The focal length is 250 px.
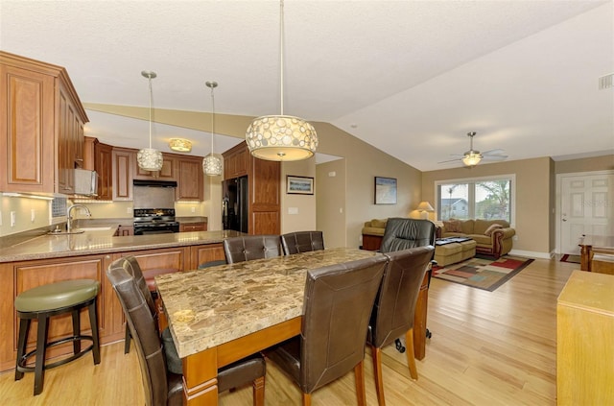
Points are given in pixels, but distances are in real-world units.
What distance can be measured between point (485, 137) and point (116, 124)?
256 inches

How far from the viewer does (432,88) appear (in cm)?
361

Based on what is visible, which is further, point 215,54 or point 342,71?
point 342,71

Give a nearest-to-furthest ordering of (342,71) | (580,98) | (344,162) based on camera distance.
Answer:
(342,71), (580,98), (344,162)

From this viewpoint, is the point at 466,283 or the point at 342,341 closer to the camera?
the point at 342,341

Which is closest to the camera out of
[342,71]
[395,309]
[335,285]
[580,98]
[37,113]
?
[335,285]

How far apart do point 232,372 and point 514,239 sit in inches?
299

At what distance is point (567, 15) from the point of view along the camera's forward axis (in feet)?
7.02

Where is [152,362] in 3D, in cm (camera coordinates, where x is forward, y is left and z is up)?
(96, 60, -62)

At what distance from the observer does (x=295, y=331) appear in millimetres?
1184

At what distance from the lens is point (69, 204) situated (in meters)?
4.06

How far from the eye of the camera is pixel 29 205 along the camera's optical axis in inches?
102

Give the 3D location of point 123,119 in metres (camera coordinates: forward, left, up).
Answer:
(3.21, 2.37, 1.08)

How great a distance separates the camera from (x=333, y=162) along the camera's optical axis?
242 inches

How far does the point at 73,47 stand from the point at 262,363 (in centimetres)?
264

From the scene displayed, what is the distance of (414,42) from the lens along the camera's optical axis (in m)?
2.25

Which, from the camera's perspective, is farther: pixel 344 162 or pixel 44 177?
pixel 344 162

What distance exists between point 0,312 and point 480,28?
171 inches

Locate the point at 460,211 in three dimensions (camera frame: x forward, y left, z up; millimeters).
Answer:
(7426, -4587, -257)

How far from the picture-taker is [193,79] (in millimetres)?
2600

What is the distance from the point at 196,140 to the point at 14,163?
2.44 m

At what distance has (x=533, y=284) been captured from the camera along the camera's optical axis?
384cm

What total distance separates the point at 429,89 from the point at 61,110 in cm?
428
